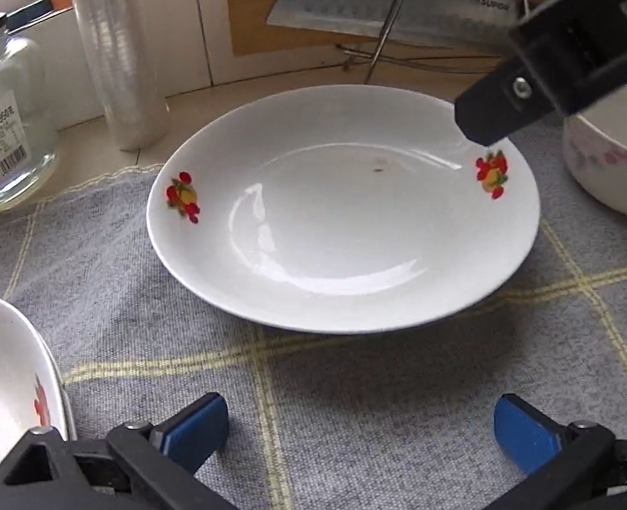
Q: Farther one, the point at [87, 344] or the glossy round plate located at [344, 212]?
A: the glossy round plate located at [344, 212]
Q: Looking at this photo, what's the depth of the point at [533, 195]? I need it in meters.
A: 0.176 m
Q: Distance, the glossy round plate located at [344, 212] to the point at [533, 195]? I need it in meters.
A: 0.092 m
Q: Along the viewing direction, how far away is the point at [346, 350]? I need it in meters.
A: 0.167 m
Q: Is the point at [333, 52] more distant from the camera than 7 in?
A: yes
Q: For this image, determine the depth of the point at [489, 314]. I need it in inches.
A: 6.8 in
